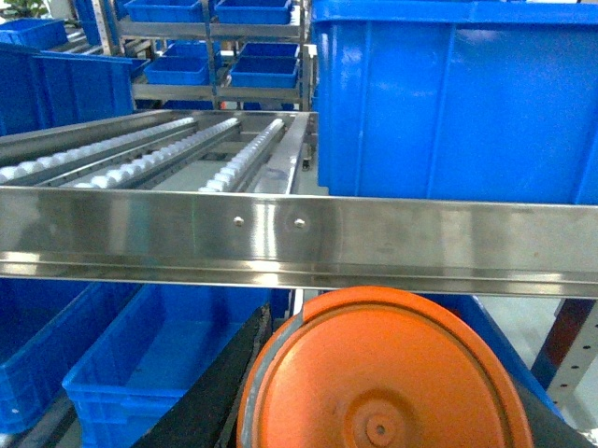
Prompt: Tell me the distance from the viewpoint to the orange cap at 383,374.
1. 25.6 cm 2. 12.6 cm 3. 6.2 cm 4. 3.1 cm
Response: 3

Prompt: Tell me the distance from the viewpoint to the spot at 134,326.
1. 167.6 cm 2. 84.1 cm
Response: 2

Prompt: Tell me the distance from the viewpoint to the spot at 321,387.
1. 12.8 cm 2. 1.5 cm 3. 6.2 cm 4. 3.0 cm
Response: 3

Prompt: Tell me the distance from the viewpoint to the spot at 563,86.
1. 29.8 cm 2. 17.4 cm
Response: 1

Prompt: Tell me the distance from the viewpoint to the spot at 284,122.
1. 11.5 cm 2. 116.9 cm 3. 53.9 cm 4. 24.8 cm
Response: 2

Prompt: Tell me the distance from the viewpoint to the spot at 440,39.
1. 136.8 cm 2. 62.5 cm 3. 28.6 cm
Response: 3

